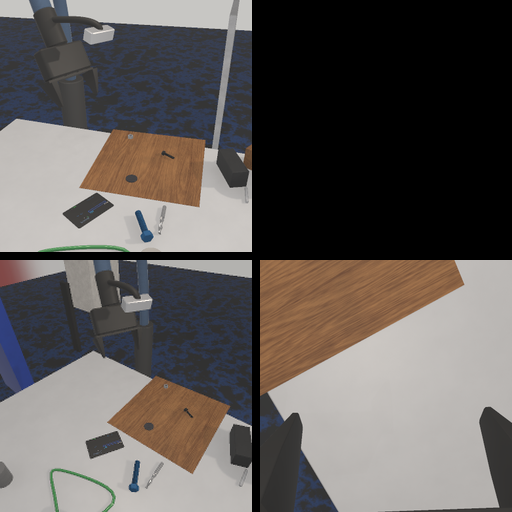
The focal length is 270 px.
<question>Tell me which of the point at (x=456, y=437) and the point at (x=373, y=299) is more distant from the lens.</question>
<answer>the point at (x=456, y=437)</answer>
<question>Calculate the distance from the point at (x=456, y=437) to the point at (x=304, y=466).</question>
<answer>0.887 m</answer>
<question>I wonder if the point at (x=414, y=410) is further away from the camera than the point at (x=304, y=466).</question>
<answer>no</answer>
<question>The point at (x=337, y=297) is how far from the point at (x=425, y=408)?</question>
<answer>0.151 m</answer>
